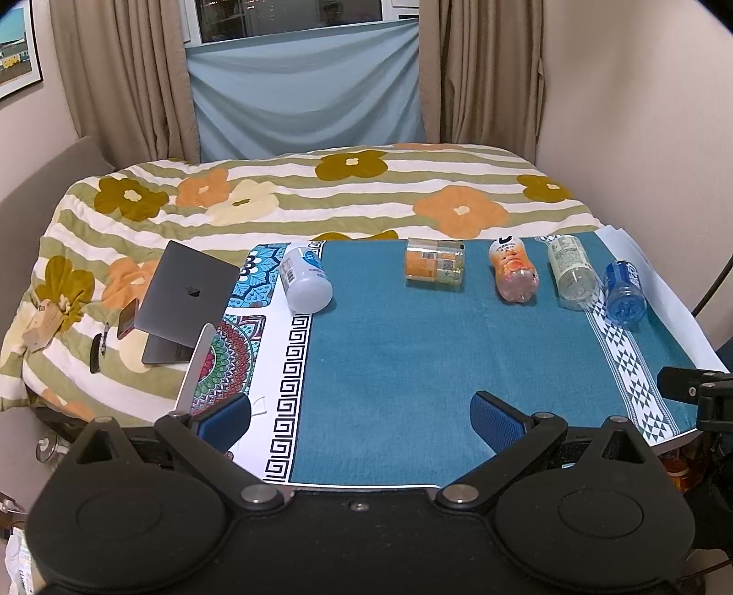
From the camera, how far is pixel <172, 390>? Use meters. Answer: About 0.65 meters.
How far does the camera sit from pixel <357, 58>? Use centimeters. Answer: Pixel <357, 58> sits about 126 centimeters away.
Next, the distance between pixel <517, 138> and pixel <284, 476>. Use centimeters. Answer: roughly 174 centimeters
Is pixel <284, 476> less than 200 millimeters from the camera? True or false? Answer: False
